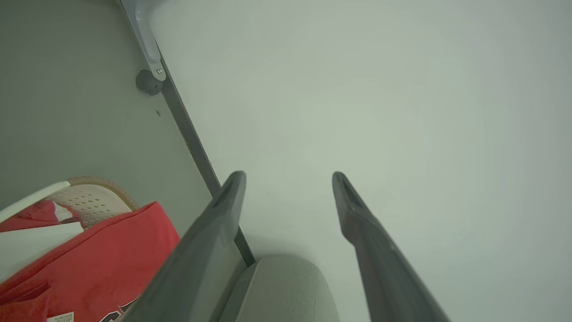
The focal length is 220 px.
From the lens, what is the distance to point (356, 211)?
88 mm

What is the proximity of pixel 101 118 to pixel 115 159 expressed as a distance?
92 mm

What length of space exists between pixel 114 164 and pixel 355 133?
0.58m

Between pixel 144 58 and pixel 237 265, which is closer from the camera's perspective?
pixel 144 58

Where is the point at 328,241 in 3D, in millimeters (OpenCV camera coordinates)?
(144, 249, 750)

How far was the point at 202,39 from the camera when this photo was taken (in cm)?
53.4

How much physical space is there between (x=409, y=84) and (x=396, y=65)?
5.6 cm

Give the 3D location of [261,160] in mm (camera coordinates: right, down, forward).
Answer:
(-80, -31, 658)

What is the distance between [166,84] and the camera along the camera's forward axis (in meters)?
0.60

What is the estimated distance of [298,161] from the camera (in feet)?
2.10

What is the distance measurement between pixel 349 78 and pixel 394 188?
335 mm

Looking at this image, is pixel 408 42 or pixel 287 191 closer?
pixel 408 42

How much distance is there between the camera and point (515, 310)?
72.8 cm

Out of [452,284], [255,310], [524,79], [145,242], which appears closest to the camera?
[145,242]

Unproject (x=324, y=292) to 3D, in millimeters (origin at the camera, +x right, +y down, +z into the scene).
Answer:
(125, 418, 725)

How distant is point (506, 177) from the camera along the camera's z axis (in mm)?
542

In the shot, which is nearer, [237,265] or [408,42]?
[408,42]

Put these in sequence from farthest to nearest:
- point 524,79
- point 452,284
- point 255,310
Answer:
point 452,284
point 255,310
point 524,79

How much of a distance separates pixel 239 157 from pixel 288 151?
6.14 inches

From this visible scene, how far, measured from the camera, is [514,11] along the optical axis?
39.8 cm

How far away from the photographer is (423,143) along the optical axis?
552 millimetres

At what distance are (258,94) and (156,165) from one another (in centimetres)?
33.4

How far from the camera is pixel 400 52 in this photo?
0.47 meters
